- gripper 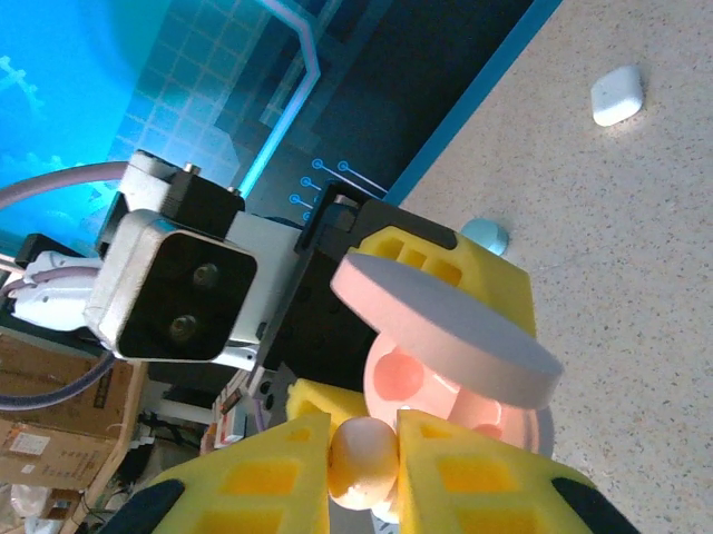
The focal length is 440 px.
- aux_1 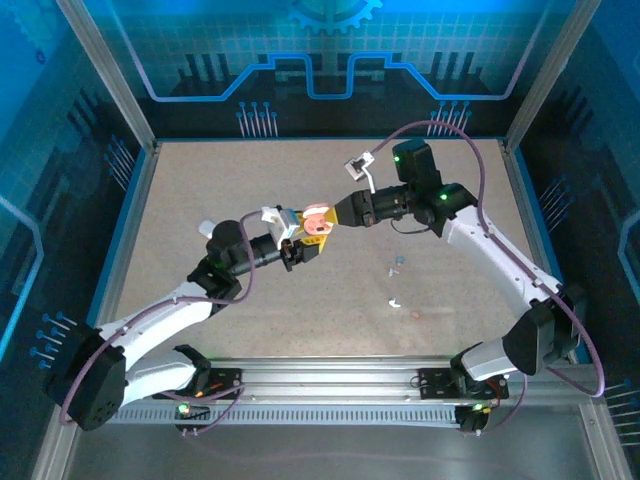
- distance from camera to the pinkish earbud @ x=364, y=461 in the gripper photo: 0.082 m.
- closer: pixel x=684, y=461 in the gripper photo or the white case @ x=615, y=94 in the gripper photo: Pixel x=684, y=461 in the gripper photo.
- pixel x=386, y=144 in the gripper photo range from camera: 0.718 m.
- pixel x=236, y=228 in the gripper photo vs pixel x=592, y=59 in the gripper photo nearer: Pixel x=236, y=228 in the gripper photo.
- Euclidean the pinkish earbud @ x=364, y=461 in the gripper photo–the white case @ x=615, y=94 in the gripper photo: 0.472 m.
